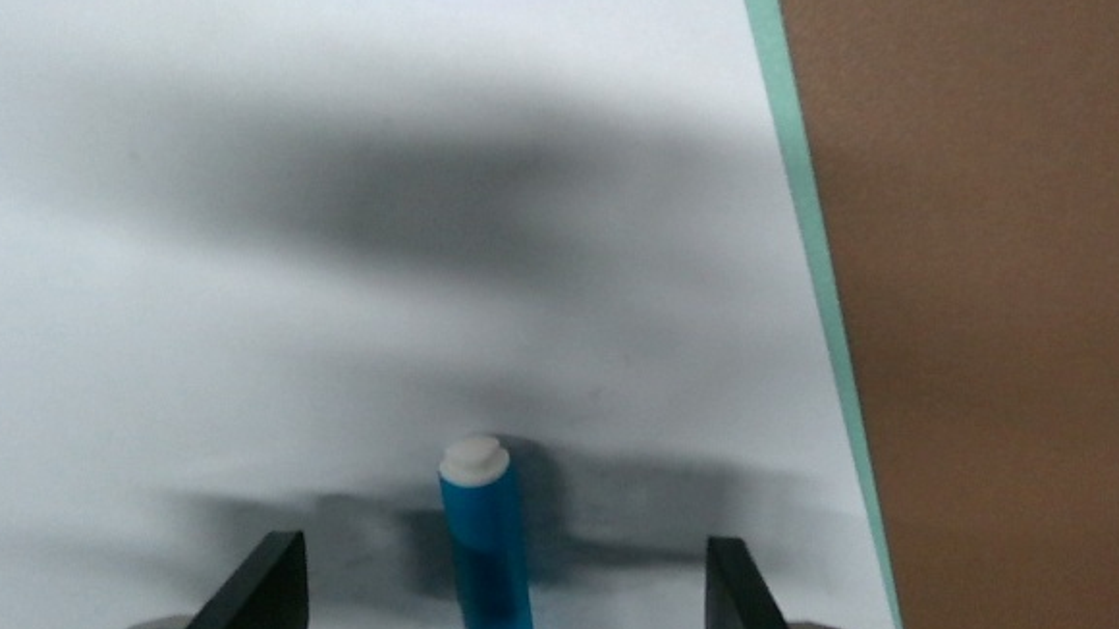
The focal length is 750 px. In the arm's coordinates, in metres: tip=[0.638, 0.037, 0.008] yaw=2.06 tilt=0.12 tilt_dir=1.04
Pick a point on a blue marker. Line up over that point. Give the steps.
Blue marker: at (491, 597)
Spot straight below the gripper: (513, 560)
Gap right in the picture ≈ -0.005 m
Gap up in the picture ≈ -0.007 m
Picture right, in the arm's axes = (cos(yaw), sin(yaw)) = (cos(2.06), sin(2.06)) = (-0.470, 0.883)
Picture up, in the arm's axes = (-sin(yaw), cos(yaw)) = (-0.883, -0.470)
Move = gap right * picture right + gap up * picture up = -0.005 * (-0.470, 0.883) + (-0.007) * (-0.883, -0.470) = (0.009, -0.001) m
Goal = tip + move = (0.638, 0.037) + (0.009, -0.001) = (0.647, 0.036) m
Distance to move = sqrt(0.009^2 + (-0.001)^2) = 0.009 m
Lined up before the move (within 0.02 m)? 0.009 < 0.02, so yes
